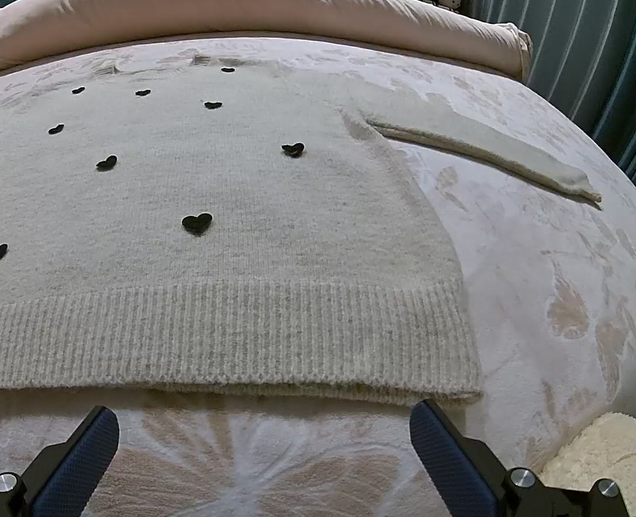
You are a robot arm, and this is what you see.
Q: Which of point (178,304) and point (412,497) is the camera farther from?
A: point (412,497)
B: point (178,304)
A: B
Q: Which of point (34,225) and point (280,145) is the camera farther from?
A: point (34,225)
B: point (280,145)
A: B
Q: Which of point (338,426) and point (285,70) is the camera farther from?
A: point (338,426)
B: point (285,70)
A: B
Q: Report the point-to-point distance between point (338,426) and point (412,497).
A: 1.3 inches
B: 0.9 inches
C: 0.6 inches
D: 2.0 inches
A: D
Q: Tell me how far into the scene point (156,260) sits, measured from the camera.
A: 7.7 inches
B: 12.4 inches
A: A
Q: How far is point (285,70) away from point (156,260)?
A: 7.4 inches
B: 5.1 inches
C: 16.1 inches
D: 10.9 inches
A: C
